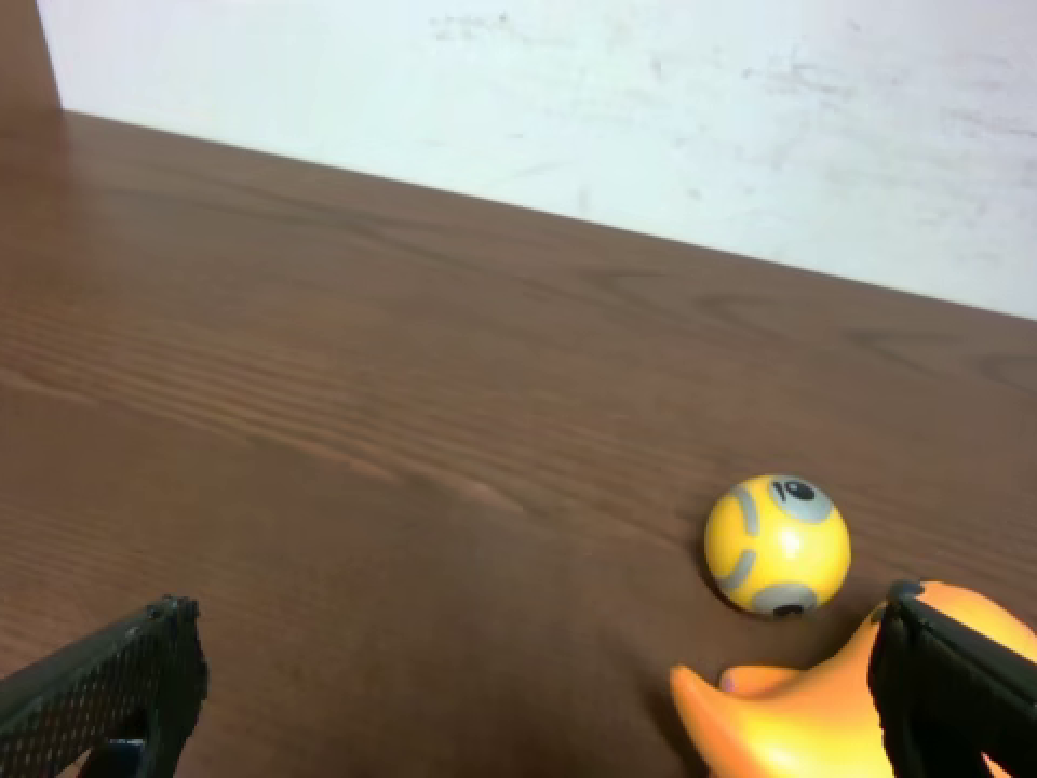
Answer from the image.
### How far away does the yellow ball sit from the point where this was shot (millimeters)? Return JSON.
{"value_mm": 273}

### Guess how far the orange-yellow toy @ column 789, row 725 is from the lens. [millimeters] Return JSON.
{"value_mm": 202}

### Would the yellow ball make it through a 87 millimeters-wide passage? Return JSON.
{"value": true}

